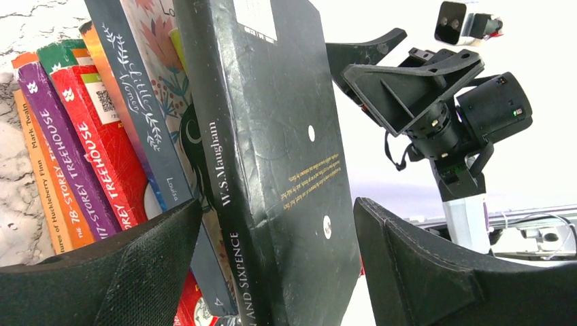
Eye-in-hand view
1. How far should the hand move laterally to line up with the black book @ 253,41? Give it in m.
left: 0.009 meters
2. Would moving the gripper 0.07 meters in its pointing direction leave it still before the black book @ 253,41?
no
